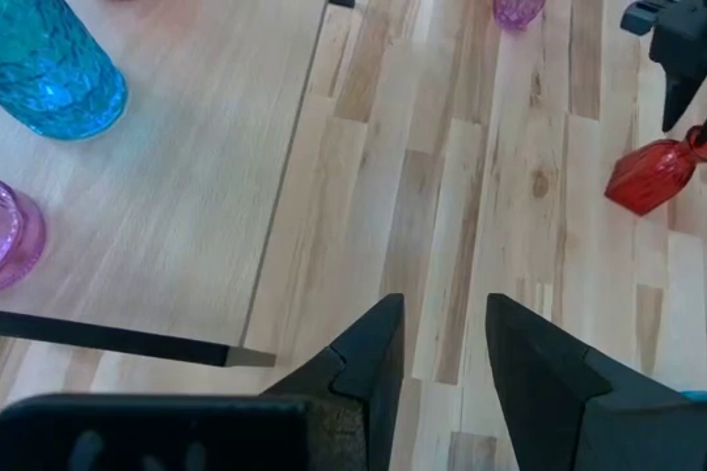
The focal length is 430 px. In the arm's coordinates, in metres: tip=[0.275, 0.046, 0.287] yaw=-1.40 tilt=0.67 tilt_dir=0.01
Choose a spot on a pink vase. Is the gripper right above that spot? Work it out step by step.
Pink vase: at (18, 226)
Where the gripper would land: (385, 359)
Gap right in the picture ≈ -0.208 m
Gap up in the picture ≈ 0.061 m
Picture right, in the arm's axes = (cos(yaw), sin(yaw)) = (cos(-1.40), sin(-1.40)) = (0.170, -0.985)
Picture up, in the arm's axes = (-sin(yaw), cos(yaw)) = (0.985, 0.170)
Move = gap right · picture right + gap up · picture up = -0.208 · (0.170, -0.985) + 0.061 · (0.985, 0.170) = (0.025, 0.215) m
New position = tip + move = (0.275, 0.046) + (0.025, 0.215) = (0.300, 0.261) m
Distance to move = √(0.025² + 0.215²) = 0.216 m
Lined up (within 0.02 m)? 0.216 ≥ 0.02, so no
